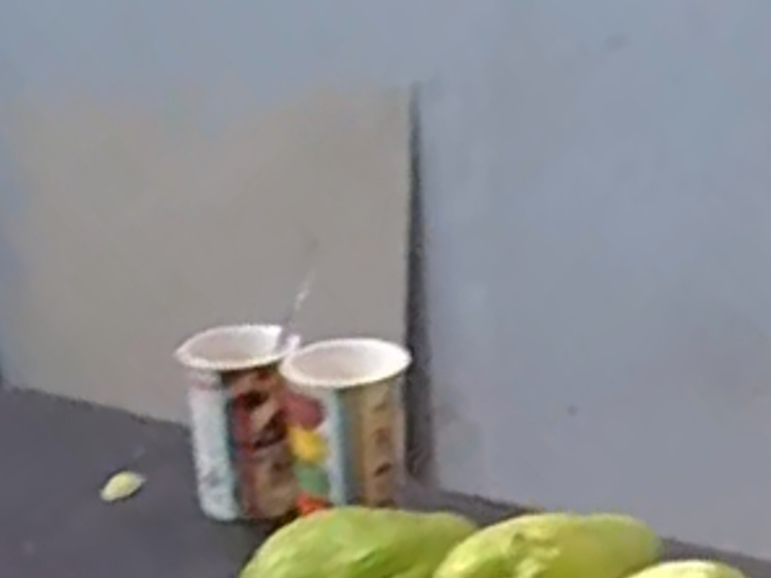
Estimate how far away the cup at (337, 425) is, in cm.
89.9
